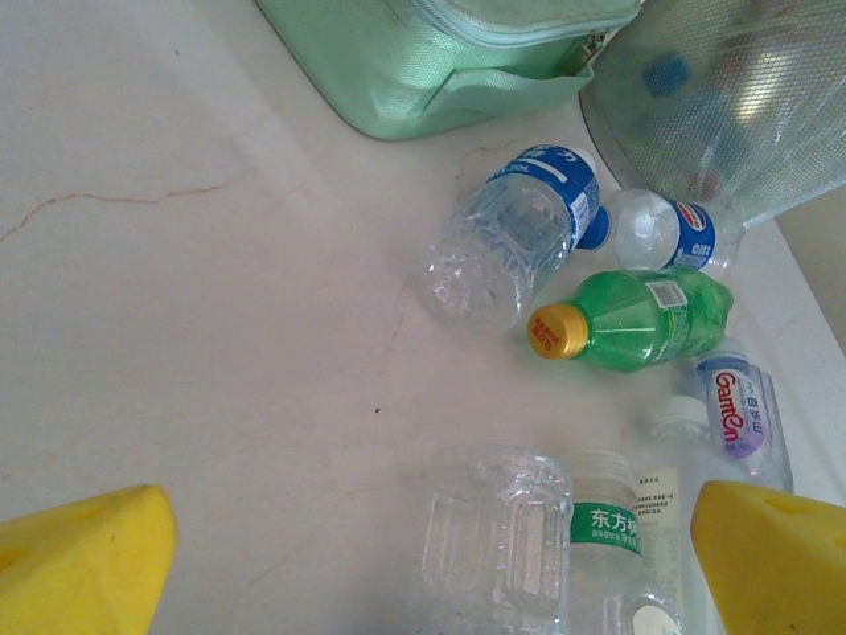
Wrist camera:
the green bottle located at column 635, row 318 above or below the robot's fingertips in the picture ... Above.
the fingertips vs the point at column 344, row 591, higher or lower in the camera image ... Higher.
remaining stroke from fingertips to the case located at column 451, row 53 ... 22.2 centimetres.
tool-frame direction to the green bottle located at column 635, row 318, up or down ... Down.
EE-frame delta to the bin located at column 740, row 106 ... 21.9 centimetres right, 4.8 centimetres up, 32.3 centimetres forward.
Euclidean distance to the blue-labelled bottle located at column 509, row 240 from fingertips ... 17.0 centimetres.
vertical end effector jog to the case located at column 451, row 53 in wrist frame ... 7.9 centimetres up.
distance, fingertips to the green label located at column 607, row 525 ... 17.1 centimetres.
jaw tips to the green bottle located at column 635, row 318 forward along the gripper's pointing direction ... 18.8 centimetres.
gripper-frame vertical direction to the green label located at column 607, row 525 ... Down.
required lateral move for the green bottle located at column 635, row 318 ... Right.
